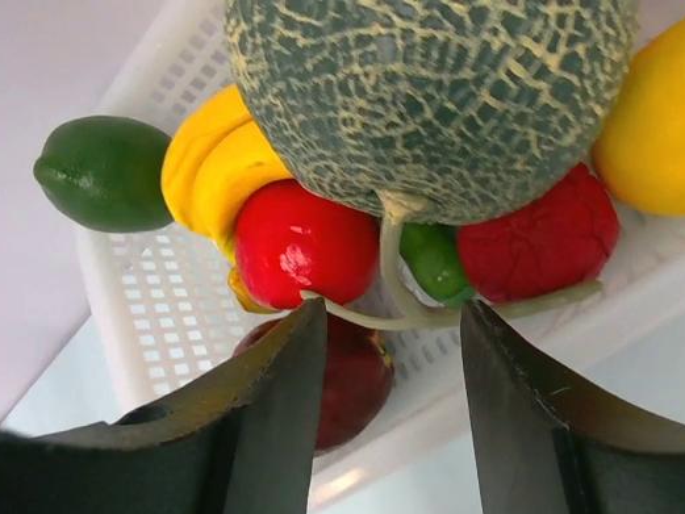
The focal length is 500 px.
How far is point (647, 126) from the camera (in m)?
0.155
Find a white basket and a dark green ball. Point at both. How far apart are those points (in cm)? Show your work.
White basket: pixel (162, 329), depth ≈ 29.2 cm
Dark green ball: pixel (103, 171), depth ≈ 22.5 cm
Difference in the image plane ≈ 7.6 cm
Depth difference = 29.2 - 22.5 = 6.7 cm
Straight-line distance = sqrt(difference in the image plane^2 + depth difference^2) = sqrt(7.6^2 + 6.7^2) = 10.1 cm
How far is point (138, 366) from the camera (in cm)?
27.2
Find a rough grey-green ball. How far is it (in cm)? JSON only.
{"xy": [425, 92], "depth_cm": 10.7}
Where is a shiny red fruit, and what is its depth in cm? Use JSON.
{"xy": [304, 243], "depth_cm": 20.1}
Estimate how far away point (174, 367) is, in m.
0.288
